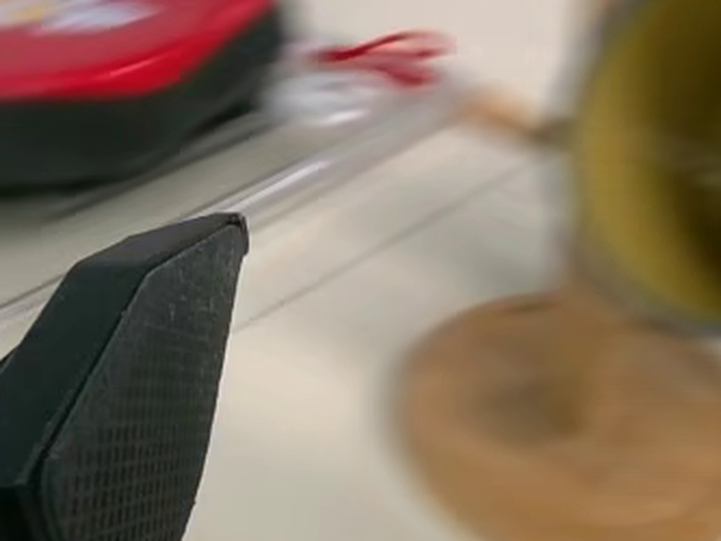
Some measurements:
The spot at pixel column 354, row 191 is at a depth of 17 inches.
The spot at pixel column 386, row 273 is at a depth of 15 inches.
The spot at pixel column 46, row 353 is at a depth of 3 inches.
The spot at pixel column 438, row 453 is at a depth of 11 inches.
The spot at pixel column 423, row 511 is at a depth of 11 inches.
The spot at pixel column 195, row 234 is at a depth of 4 inches.
